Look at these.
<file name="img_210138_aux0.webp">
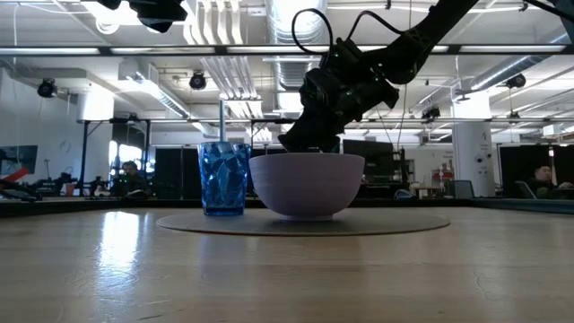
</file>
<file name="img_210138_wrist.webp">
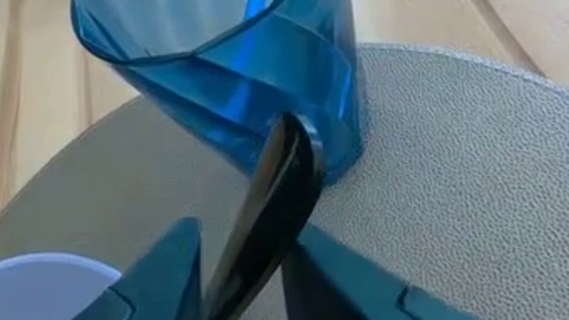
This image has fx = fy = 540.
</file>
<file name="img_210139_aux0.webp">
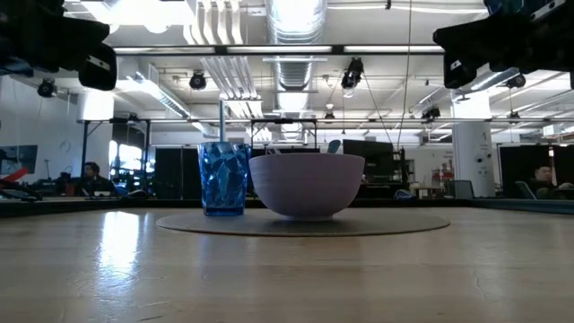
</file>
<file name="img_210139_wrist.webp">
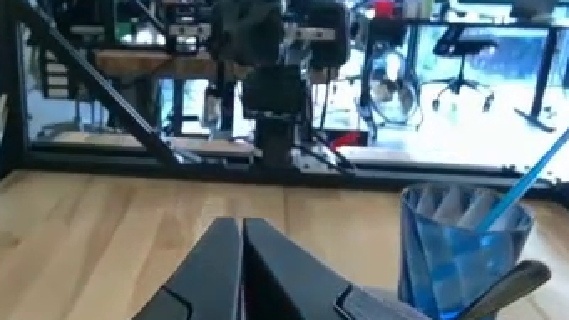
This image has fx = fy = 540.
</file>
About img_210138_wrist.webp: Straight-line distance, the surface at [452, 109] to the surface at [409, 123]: 0.7 inches.
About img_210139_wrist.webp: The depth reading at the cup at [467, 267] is 15.4 inches.
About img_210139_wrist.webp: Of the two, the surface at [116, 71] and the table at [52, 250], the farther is the surface at [116, 71].
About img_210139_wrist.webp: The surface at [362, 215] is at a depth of 26.5 inches.
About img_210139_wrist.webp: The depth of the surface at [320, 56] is 21.6 inches.
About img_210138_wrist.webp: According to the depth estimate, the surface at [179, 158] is 10.7 inches from the camera.
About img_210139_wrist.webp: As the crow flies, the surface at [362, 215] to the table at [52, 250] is 14.1 inches.
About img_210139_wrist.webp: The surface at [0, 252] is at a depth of 20.1 inches.
